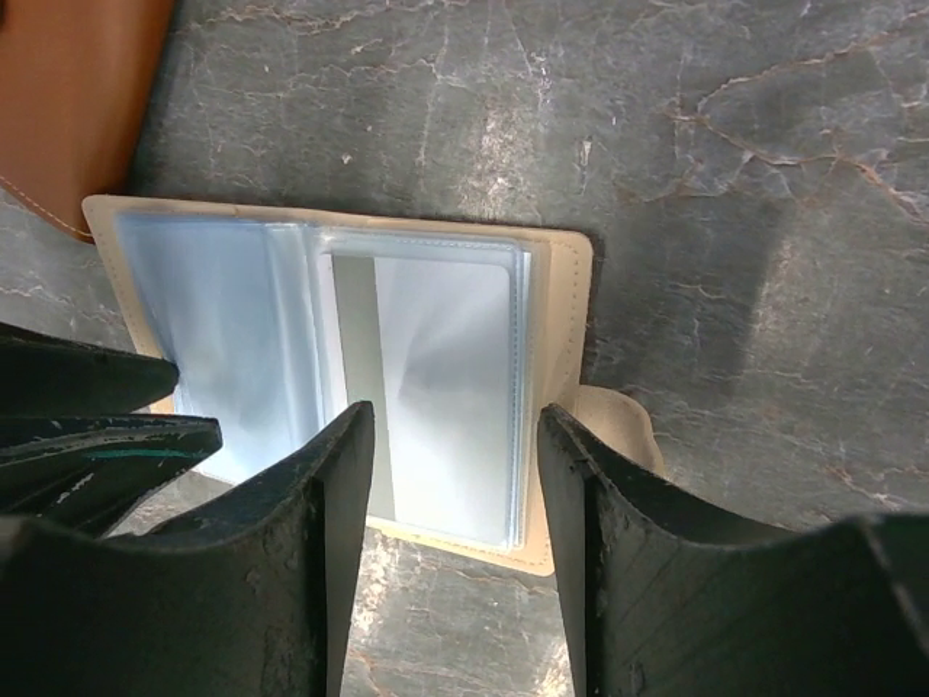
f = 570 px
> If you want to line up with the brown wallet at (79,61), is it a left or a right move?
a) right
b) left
b) left
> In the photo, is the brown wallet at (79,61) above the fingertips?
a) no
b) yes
b) yes
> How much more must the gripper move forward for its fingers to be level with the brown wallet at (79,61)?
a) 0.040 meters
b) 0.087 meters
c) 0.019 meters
b) 0.087 meters
